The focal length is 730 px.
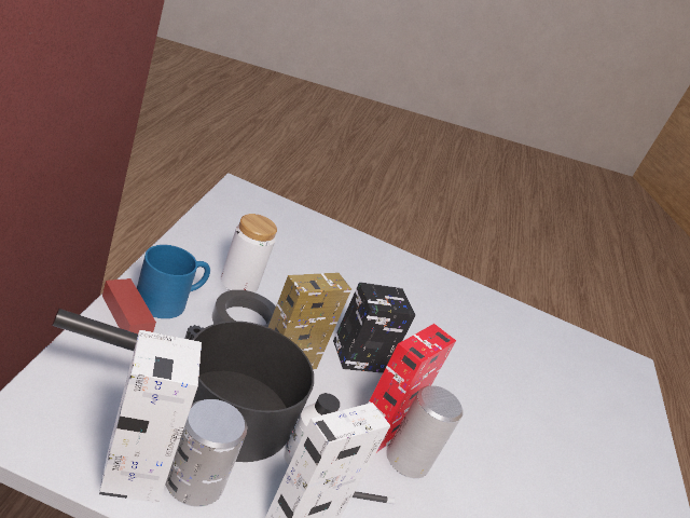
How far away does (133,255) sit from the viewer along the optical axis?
2324 millimetres

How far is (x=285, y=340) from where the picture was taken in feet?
3.355

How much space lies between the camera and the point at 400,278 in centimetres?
145.7

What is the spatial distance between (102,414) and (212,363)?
0.571 feet

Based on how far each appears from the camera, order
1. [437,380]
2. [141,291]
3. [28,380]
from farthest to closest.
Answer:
[437,380] → [141,291] → [28,380]

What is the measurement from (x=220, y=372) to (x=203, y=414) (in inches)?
8.79

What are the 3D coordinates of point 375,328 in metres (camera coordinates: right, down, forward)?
(0.047, 0.107, 1.126)

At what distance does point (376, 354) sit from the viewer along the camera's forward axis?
1160 mm

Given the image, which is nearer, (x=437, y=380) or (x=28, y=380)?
(x=28, y=380)

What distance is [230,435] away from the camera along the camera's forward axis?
0.819 meters

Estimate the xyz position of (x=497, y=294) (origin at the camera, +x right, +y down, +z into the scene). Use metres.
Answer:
(0.320, 0.074, 1.546)

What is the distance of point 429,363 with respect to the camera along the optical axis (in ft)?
3.164

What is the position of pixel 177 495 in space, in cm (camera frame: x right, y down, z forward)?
(-19.5, 27.6, 84.8)

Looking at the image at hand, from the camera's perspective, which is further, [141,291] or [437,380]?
[437,380]

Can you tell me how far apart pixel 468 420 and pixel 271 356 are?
347mm

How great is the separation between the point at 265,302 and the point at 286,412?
31.5 centimetres

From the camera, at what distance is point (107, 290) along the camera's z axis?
108.5 centimetres

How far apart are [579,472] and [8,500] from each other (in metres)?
1.127

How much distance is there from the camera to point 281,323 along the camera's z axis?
104.8cm

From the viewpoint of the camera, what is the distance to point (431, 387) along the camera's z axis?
3.278 feet

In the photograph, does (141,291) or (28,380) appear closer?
(28,380)

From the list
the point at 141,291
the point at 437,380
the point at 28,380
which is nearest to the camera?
the point at 28,380

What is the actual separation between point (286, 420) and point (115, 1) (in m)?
0.793
